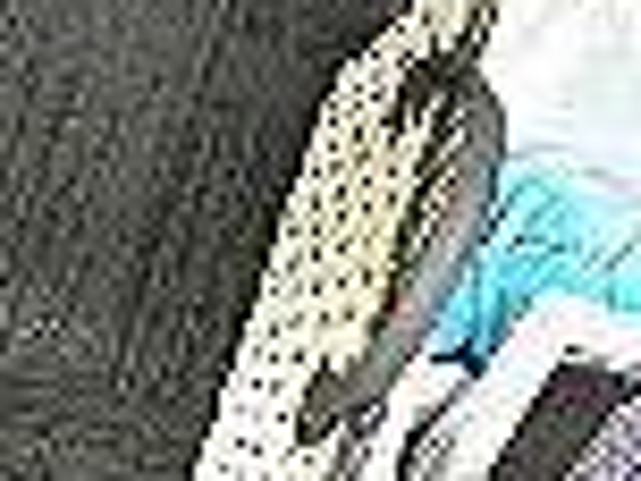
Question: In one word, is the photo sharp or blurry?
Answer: Blurry

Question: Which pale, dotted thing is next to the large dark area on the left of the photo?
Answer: A cream-coloured strip with dark dots is next to the dark area.

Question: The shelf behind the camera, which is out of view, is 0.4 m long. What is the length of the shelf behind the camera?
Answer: The shelf is 0.4 m long.

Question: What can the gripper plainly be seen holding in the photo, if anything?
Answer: No gripper can be clearly made out, so nothing is plainly seen being held.

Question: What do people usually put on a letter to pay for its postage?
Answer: A postage stamp

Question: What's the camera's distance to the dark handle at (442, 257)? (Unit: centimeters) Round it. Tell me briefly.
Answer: I'd say 22 centimeters.

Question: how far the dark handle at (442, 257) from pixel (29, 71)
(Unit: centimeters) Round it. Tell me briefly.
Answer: Looks like 27 centimeters.

